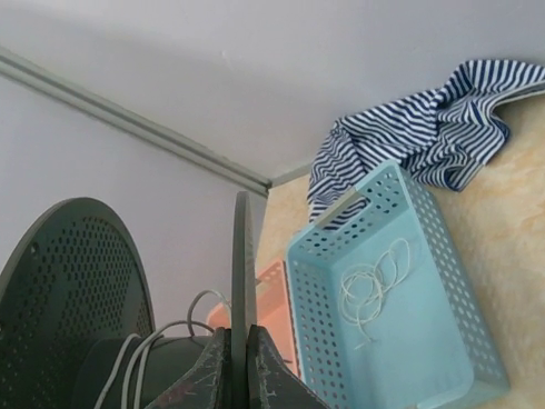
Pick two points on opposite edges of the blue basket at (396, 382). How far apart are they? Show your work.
Real size ≈ 21.8 cm
Opposite edges: (296, 338), (464, 270)
Apparent size = √((464 − 296)² + (338 − 270)²) = 181 px
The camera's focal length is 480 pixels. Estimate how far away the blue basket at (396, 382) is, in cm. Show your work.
Depth = focal length × real size / apparent size = 480 × 21.8 / 181 = 57.8 cm
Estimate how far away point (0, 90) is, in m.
0.747
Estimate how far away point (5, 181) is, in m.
0.737
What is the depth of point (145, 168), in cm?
87.4
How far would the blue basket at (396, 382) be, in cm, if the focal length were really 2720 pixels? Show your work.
Depth = focal length × real size / apparent size = 2720 × 21.8 / 181 = 327.6 cm
